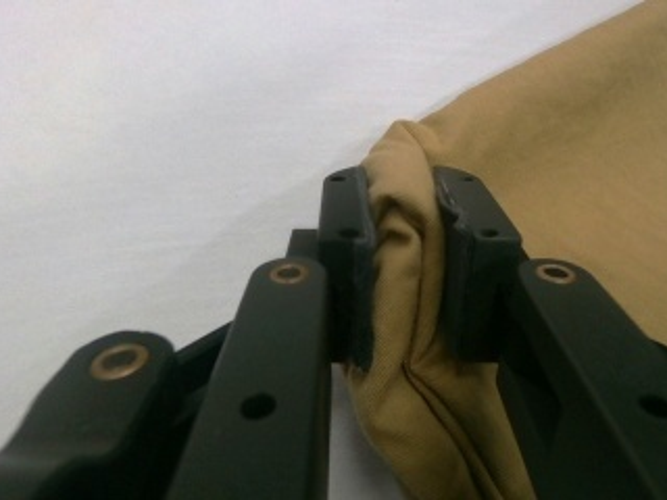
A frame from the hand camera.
What is the direct line distance between the tan garment at (601, 157) and the white counter at (134, 126)? (in inches) Round it. Tell me briefly.
Answer:
approx 5 in
Looking at this photo, what's the depth of point (474, 211)? (in inches) Round it. Tell me briefly.
Answer:
3 in or so.
Is the tan garment at (601, 157) less than 3.5 in from the camera? Answer yes or no.
Answer:
No.
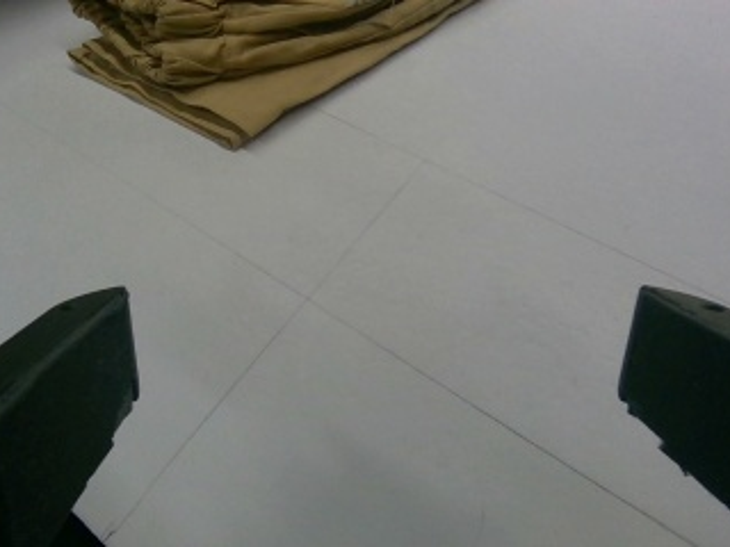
What is the direct line distance between the faintly creased white table at (484, 229) and the garment at (247, 44)? (in inches) Round it. Tell me briefly.
Answer:
approx 6 in
Looking at this photo, what's the depth of the garment at (247, 44)? (in inches) Round it. Tell me briefly.
Answer:
10 in or so.
Is the faintly creased white table at (484, 229) less than 3 in from the camera? Answer yes or no.
Answer:
No.
